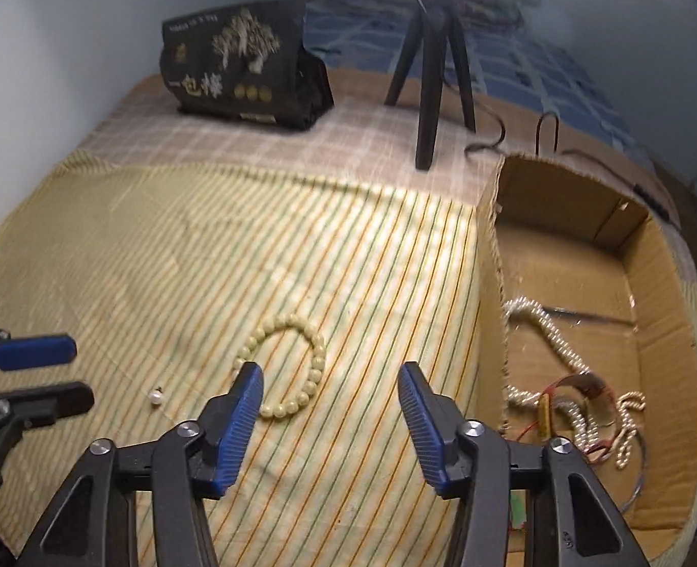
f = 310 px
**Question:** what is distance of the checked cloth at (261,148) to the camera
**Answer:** I'd say 29.2 cm.

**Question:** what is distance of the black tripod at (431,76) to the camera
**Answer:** I'd say 23.0 cm.

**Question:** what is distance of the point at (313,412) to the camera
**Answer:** I'd say 16.5 cm.

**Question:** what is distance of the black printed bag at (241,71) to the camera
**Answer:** I'd say 26.9 cm.

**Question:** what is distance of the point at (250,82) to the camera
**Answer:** I'd say 27.3 cm.

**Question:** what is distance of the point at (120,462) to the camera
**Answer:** I'd say 5.7 cm.

